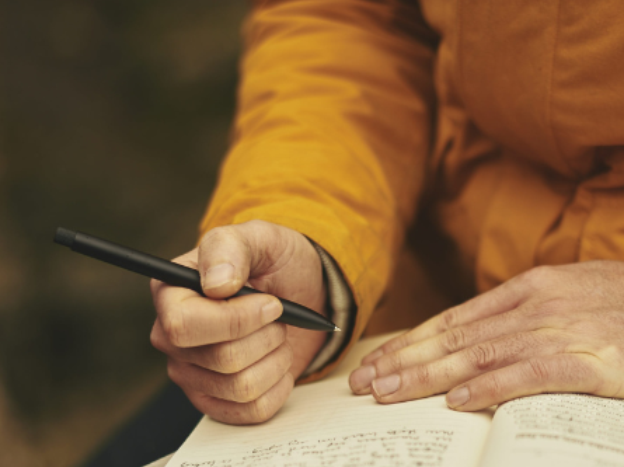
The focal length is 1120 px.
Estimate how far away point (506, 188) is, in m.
0.655
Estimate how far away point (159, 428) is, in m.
0.653
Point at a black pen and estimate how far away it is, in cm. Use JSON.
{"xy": [177, 275], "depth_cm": 52.3}
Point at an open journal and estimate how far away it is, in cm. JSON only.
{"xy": [481, 463], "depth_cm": 45.1}
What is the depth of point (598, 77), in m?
0.557
